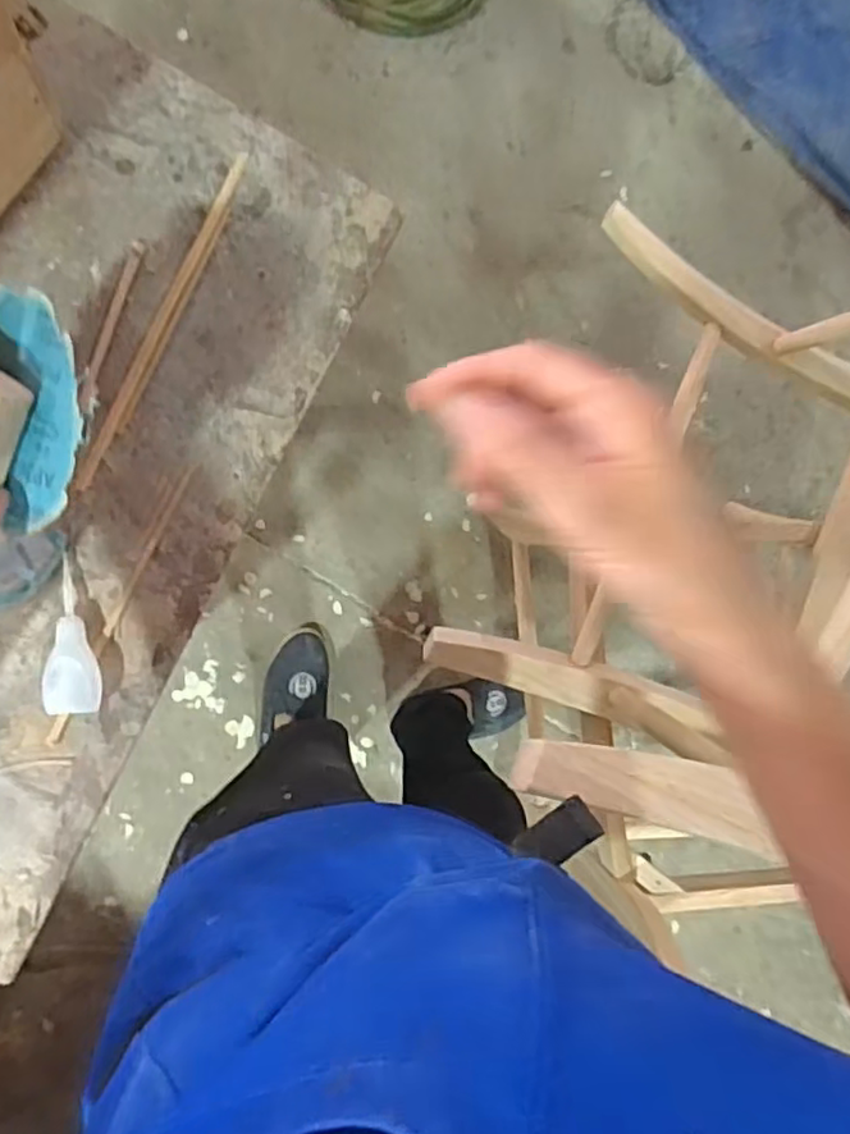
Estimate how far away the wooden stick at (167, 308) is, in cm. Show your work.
Edge pixels: (248, 157), (75, 495)
Actual size ≈ 24.4 cm
Apparent size = √((248 - 75)² + (495 - 157)²) = 380 px
Focal length ≈ 770 px
Distance from the camera = focal length · actual size / apparent size = 770 · 24.4 / 380 = 49.4 cm
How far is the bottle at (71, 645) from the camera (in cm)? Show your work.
Edge pixels: (67, 554), (67, 717)
Actual size ≈ 10.2 cm
Apparent size = 717 - 554 = 163 px
Distance from the camera = focal length · actual size / apparent size = 770 · 10.2 / 163 = 48.2 cm
